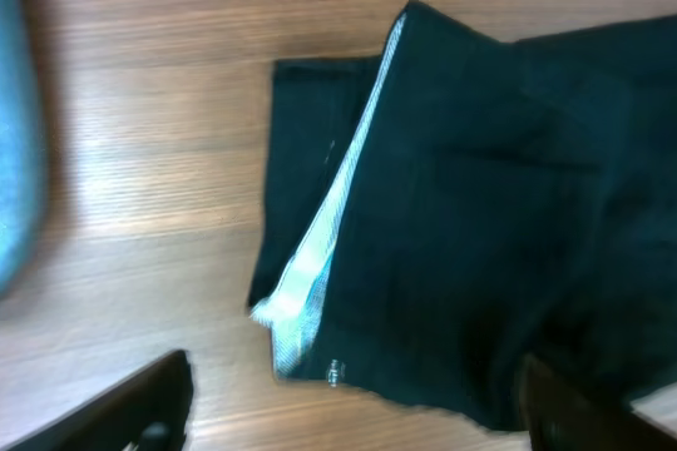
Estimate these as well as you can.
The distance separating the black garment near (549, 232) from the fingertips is 271 mm.
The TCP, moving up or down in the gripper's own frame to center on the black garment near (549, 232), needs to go 72 mm down.
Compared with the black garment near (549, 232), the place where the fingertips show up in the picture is lower.
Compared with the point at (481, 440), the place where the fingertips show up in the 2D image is higher.
